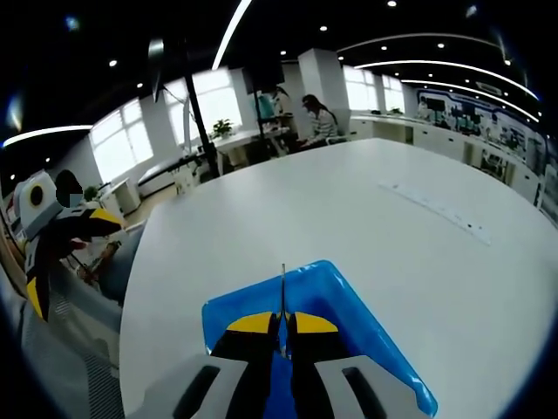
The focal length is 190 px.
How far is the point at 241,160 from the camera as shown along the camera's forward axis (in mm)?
2786

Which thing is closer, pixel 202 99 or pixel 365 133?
pixel 365 133

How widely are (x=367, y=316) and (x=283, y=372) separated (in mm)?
88

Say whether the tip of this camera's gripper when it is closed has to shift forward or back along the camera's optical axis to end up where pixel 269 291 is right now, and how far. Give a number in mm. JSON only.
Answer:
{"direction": "forward", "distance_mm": 30}

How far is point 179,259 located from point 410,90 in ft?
26.610

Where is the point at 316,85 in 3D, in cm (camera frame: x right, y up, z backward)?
(74.8, 292.0, -305.0)

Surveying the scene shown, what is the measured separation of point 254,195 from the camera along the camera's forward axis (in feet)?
1.446

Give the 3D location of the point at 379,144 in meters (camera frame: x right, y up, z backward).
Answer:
(0.481, 0.384, -0.752)

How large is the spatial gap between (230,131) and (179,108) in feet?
5.736

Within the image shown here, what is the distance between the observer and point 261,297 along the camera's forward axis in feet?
0.510

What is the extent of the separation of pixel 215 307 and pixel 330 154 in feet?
2.174

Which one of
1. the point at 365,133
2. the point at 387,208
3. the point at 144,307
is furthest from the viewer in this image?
the point at 365,133

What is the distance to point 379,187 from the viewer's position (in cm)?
37.8

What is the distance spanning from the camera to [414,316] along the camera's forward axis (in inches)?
5.36

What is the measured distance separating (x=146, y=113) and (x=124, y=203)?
2.021 metres

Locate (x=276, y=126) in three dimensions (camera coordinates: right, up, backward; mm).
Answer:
(-60, 1200, -2062)

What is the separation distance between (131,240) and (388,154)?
3.825 ft

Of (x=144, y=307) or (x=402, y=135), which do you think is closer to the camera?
(x=144, y=307)

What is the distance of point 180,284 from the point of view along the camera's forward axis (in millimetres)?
233

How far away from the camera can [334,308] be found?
157 mm

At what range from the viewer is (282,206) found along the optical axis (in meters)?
0.372

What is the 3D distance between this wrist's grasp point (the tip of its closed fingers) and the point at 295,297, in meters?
0.047

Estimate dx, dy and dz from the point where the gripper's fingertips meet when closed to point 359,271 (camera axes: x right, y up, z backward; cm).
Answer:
(9.1, 0.2, -8.0)

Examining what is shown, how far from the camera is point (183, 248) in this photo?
30.9 centimetres

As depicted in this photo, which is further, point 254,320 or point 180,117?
point 180,117

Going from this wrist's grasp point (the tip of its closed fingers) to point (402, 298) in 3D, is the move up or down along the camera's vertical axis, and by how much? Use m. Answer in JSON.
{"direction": "down", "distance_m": 0.022}

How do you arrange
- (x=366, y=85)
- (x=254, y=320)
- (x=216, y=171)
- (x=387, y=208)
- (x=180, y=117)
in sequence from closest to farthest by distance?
(x=254, y=320) < (x=387, y=208) < (x=216, y=171) < (x=180, y=117) < (x=366, y=85)
